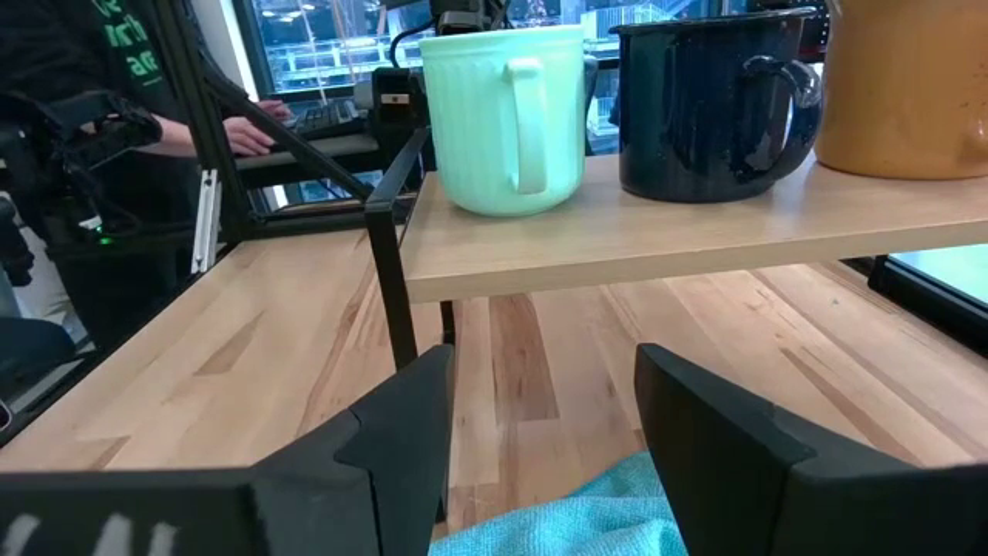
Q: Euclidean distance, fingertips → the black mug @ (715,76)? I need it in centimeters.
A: 19.2
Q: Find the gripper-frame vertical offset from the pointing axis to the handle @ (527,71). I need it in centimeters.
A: 6.4 up
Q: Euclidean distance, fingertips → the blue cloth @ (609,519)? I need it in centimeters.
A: 16.4
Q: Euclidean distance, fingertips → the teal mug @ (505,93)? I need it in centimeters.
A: 16.1
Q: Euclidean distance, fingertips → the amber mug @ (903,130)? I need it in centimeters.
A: 27.1
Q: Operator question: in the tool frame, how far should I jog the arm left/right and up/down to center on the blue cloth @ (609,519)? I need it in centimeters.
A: 4.0 right, 13.4 down
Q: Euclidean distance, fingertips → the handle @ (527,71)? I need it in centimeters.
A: 15.8
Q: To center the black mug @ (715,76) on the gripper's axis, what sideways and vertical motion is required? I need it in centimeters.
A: 9.0 right, 6.2 up
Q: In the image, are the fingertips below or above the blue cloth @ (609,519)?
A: above
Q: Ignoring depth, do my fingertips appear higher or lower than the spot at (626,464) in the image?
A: higher
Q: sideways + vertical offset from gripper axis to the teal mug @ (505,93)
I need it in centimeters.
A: 1.0 left, 5.4 up
